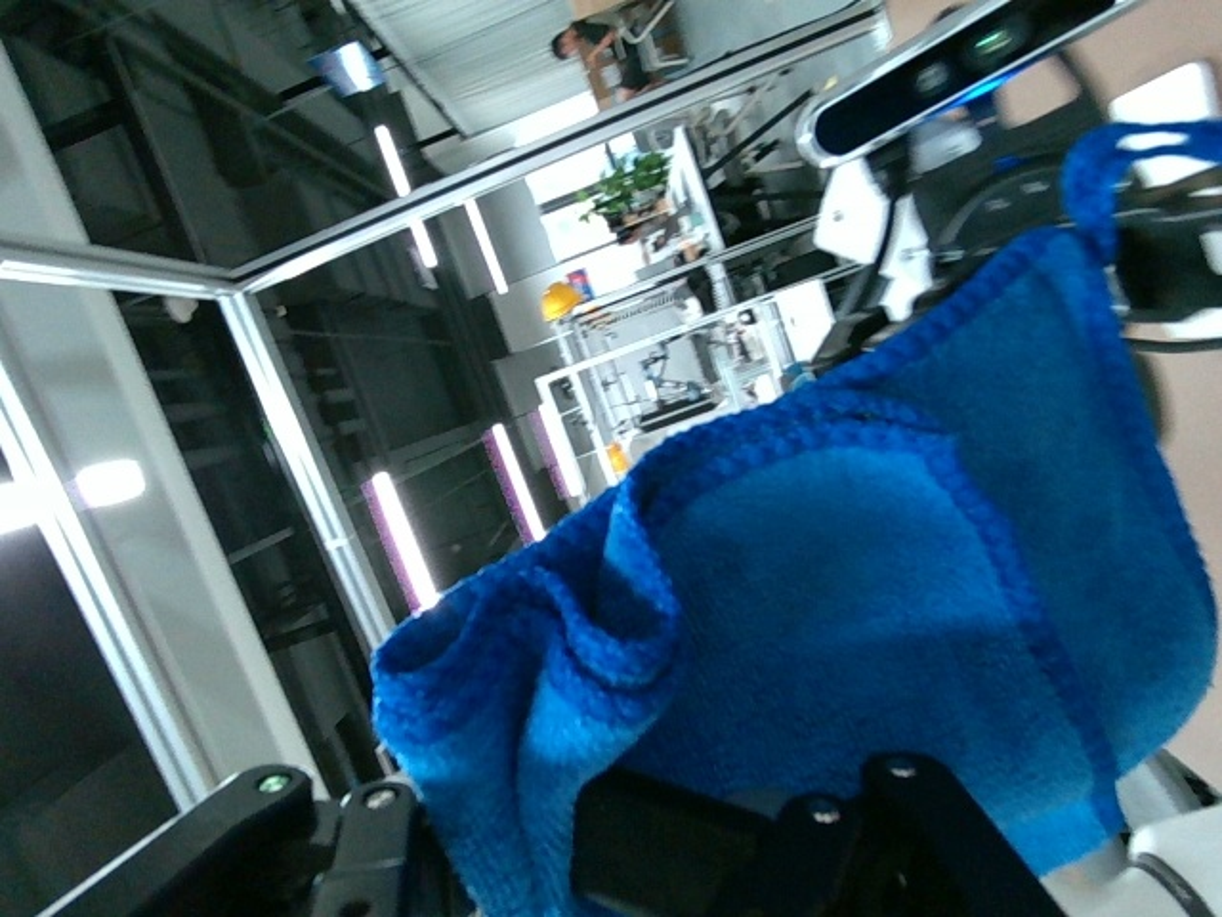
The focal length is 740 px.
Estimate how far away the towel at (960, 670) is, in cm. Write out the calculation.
True size ≈ 10.9 cm
Opposite edges: (771, 404), (1089, 850)
Size in pixels = √((1089 − 771)² + (850 − 404)²) = 548 px
Distance from the camera = focal length × true size ÷ size in pixels = 740 × 10.9 ÷ 548 = 14.7 cm
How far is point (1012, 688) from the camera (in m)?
0.144
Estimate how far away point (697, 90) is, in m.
1.180
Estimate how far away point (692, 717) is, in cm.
13.6
